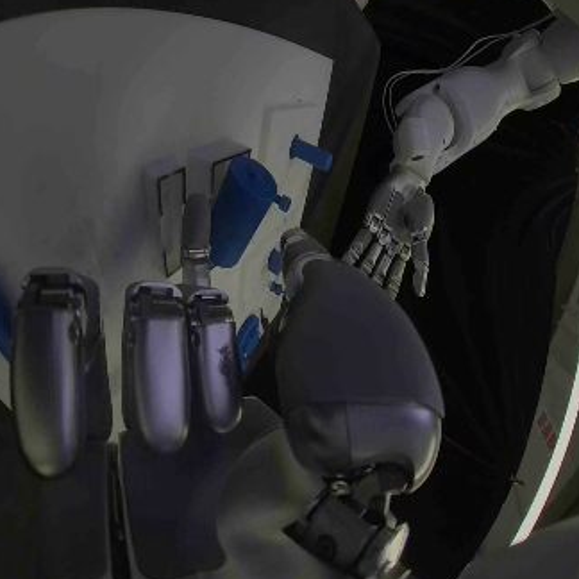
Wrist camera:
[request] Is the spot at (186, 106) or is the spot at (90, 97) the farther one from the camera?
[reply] The spot at (186, 106).
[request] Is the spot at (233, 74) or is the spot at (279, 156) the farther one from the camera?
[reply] The spot at (279, 156).
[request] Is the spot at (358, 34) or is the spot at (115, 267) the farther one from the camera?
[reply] The spot at (358, 34).
